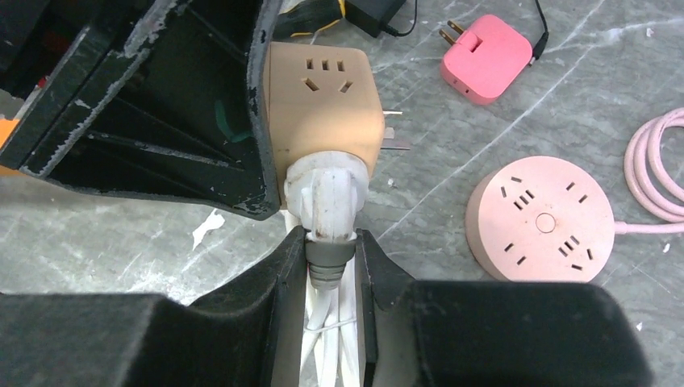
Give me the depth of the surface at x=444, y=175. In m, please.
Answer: 0.287 metres
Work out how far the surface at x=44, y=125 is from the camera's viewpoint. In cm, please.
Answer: 7.6 centimetres
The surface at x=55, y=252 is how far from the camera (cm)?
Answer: 28.0 centimetres
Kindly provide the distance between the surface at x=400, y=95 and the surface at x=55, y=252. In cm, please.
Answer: 31.1 centimetres
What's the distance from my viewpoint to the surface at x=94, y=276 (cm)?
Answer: 27.7 centimetres
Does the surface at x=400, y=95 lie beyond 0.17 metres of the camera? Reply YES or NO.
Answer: YES
